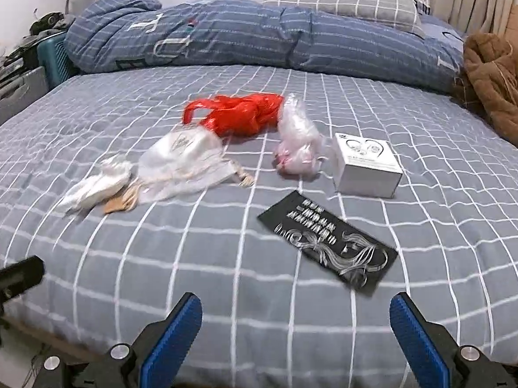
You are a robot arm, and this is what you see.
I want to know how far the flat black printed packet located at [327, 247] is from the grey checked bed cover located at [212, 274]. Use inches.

Straight line: 3.8 inches.

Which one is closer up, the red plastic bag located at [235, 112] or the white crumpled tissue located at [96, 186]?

The white crumpled tissue is closest.

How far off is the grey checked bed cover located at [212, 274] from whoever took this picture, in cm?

Looks like 19.3 centimetres.

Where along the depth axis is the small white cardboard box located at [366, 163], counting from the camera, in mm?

The small white cardboard box located at [366, 163] sits about 280 millimetres away.

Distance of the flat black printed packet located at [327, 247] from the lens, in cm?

I'd say 22.7 centimetres.

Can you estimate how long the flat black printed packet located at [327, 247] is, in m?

Maybe 0.119 metres.

